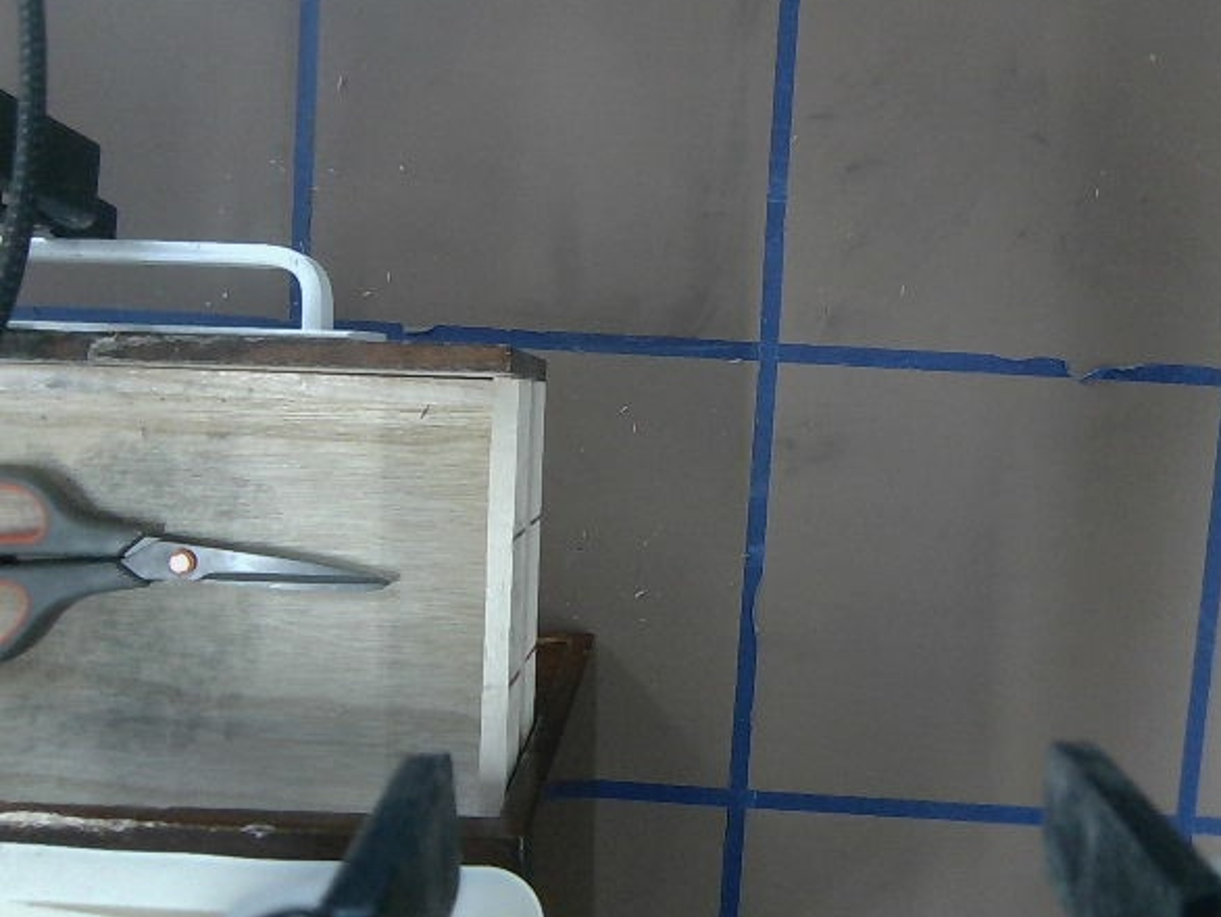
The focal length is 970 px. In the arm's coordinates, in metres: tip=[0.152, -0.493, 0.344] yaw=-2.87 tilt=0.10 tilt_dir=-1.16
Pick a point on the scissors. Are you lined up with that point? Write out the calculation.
Scissors: pixel (67, 553)
Spot straight below the gripper: (710, 526)
Offset right in the picture ≈ -0.235 m
Offset up in the picture ≈ 0.014 m, ignoring height (the point only appears below the landing spot because of the viewpoint)
Picture right, in the arm's axes = (cos(yaw), sin(yaw)) = (cos(-2.87), sin(-2.87)) = (-0.963, -0.268)
Picture up, in the arm's axes = (-sin(yaw), cos(yaw)) = (0.268, -0.963)
Move = offset right × picture right + offset up × picture up = -0.235 × (-0.963, -0.268) + 0.014 × (0.268, -0.963) = (0.230, 0.049) m
New position = tip + move = (0.152, -0.493) + (0.230, 0.049) = (0.382, -0.444) m
Length of the move = √(0.230² + 0.049²) = 0.235 m
Lined up (within 0.02 m)? 0.235 ≥ 0.02, so no
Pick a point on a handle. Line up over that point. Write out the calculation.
Handle: pixel (38, 590)
Spot straight below the gripper: (710, 526)
Offset right in the picture ≈ -0.241 m
Offset up in the picture ≈ 0.002 m
Picture right, in the arm's axes = (cos(yaw), sin(yaw)) = (cos(-2.87), sin(-2.87)) = (-0.963, -0.268)
Picture up, in the arm's axes = (-sin(yaw), cos(yaw)) = (0.268, -0.963)
Move = offset right × picture right + offset up × picture up = -0.241 × (-0.963, -0.268) + 0.002 × (0.268, -0.963) = (0.233, 0.063) m
New position = tip + move = (0.152, -0.493) + (0.233, 0.063) = (0.385, -0.430) m
Length of the move = √(0.233² + 0.063²) = 0.241 m
Lined up before moving (within 0.02 m)? 0.241 ≥ 0.02, so no
